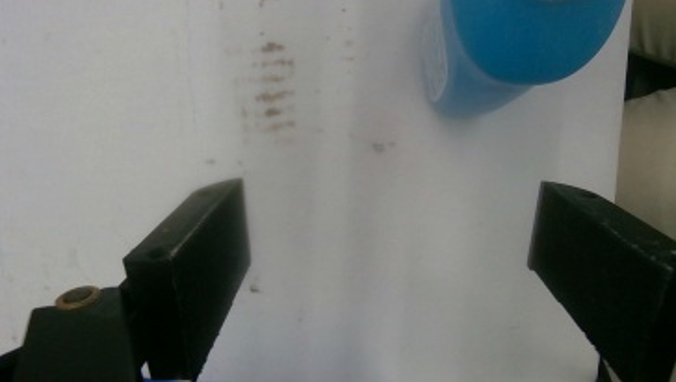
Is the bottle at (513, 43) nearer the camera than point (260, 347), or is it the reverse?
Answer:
It's the bottle at (513, 43).
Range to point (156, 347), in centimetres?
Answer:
It's roughly 7.4 centimetres from the lens.
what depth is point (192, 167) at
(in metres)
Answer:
Roughly 0.308 metres from the viewpoint.
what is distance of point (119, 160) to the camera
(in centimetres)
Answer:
Maybe 31.5 centimetres.
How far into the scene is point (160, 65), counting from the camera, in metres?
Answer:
Estimated at 0.300 metres.
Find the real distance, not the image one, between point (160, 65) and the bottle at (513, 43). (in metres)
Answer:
They're about 0.264 metres apart.
